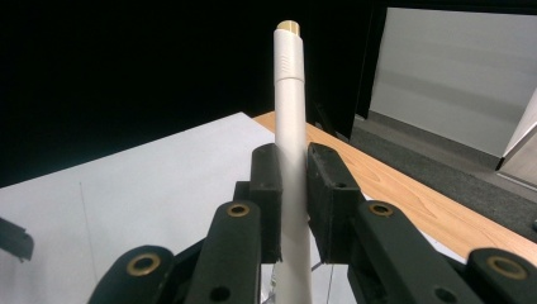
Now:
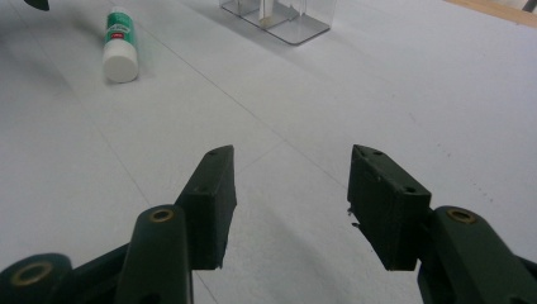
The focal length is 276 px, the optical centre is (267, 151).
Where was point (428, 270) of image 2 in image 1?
on the gripper
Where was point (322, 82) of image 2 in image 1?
out of view
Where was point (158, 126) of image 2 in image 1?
out of view
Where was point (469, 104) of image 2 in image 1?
out of view
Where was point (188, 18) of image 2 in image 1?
out of view
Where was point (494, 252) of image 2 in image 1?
on the gripper
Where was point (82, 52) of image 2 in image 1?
out of view
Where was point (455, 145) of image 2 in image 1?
out of view
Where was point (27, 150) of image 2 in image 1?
out of view
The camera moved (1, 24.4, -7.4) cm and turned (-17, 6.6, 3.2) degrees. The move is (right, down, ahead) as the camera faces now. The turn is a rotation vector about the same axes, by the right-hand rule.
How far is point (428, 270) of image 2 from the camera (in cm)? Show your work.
Match in image 1: it moves with the camera, so can't triangulate
Depth by eye ≈ 6.8 cm
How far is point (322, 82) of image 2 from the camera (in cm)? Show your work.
Match in image 1: out of view, so can't triangulate
Depth by eye ≈ 22.9 cm
